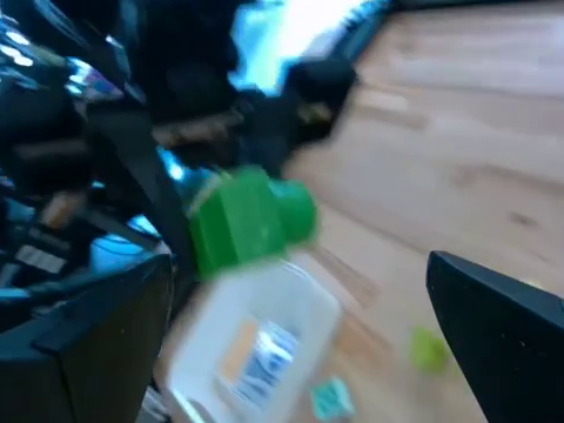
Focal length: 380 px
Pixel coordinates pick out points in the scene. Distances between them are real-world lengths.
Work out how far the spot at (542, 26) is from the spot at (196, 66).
About 46.7 centimetres.
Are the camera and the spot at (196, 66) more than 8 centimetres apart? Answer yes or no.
Yes.
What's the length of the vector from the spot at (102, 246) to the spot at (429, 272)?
About 185.8 centimetres.
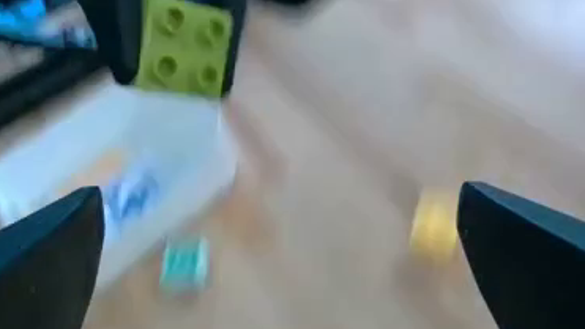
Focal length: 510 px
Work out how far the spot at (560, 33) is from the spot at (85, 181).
About 48.5 centimetres.
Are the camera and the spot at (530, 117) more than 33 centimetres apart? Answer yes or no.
Yes.
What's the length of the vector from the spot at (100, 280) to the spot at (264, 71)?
About 27.7 centimetres.
